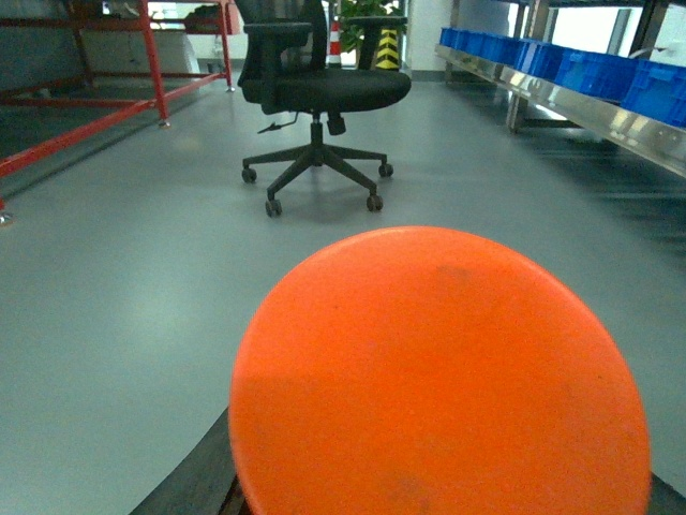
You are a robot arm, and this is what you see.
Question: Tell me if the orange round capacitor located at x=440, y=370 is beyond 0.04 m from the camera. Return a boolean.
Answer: true

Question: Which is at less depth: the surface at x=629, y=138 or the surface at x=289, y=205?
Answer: the surface at x=629, y=138

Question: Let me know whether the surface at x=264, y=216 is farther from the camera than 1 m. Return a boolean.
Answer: true

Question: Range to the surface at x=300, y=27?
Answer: 1.23 m

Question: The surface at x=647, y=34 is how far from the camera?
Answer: 2.29 m

